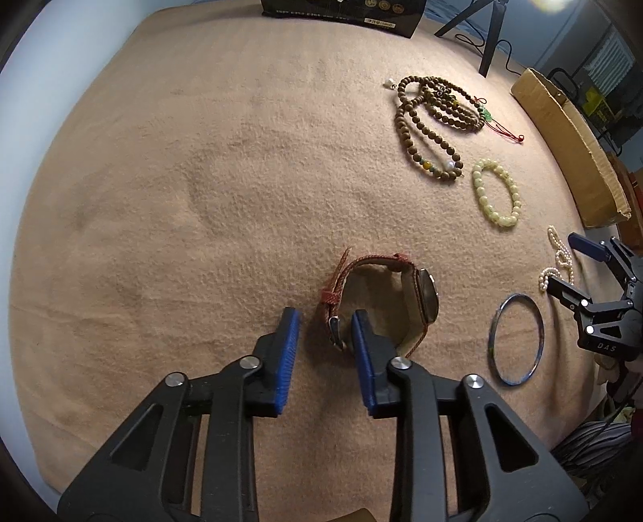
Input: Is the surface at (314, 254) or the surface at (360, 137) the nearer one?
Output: When the surface at (314, 254) and the surface at (360, 137) are compared by distance to the camera, the closer is the surface at (314, 254).
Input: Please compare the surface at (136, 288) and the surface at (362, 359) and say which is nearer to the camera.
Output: From the camera's viewpoint, the closer of the surface at (136, 288) and the surface at (362, 359) is the surface at (362, 359).
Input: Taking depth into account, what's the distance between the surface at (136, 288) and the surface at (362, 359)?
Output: Measured point to point, the surface at (136, 288) and the surface at (362, 359) are 12.8 centimeters apart.
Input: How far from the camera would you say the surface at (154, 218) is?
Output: The surface at (154, 218) appears at a camera distance of 12.6 centimeters.
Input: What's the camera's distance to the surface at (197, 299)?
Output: The range from the camera to the surface at (197, 299) is 11.8 centimeters.
